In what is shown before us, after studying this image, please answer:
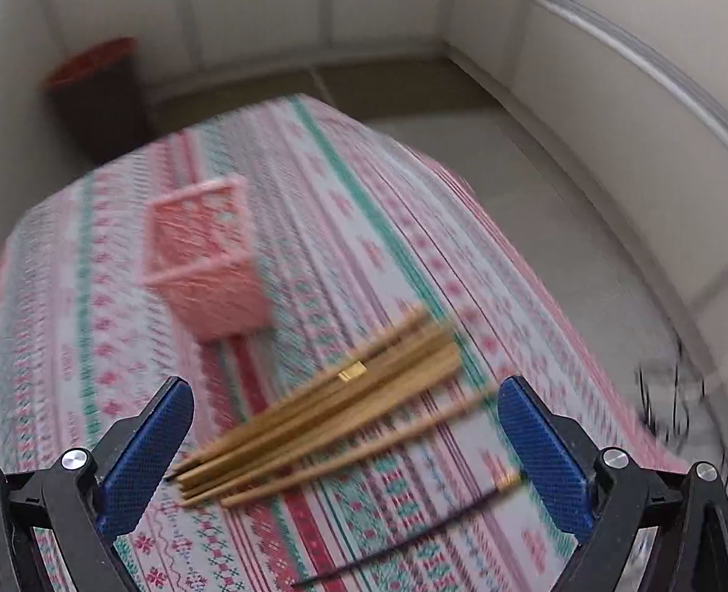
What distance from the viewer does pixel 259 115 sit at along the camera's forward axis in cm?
44.3

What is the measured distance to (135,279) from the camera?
0.321 meters

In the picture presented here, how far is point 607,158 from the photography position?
636 millimetres

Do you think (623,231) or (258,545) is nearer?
(258,545)

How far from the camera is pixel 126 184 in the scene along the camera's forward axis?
381 millimetres

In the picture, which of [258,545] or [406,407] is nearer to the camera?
[258,545]

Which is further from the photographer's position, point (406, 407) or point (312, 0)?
point (312, 0)

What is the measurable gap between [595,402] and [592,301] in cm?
44.6

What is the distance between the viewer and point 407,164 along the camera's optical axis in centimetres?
42.0

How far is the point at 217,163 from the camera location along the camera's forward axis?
39.7 centimetres

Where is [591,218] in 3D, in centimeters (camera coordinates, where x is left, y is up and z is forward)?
(-53.4, 17.4, 75.1)

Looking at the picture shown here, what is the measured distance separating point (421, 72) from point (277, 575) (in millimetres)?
1287

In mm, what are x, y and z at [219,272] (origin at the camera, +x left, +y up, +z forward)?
(83, 13, 206)

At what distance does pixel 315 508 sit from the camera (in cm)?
23.1

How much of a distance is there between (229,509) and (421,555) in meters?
0.138

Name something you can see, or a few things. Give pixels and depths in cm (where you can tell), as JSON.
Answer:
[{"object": "pink slotted basket", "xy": [208, 259]}, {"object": "patterned tablecloth", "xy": [116, 342], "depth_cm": 28.6}, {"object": "single dark chopstick", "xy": [429, 531], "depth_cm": 22.3}]

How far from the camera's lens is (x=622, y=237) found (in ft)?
2.253

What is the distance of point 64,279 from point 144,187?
146 millimetres
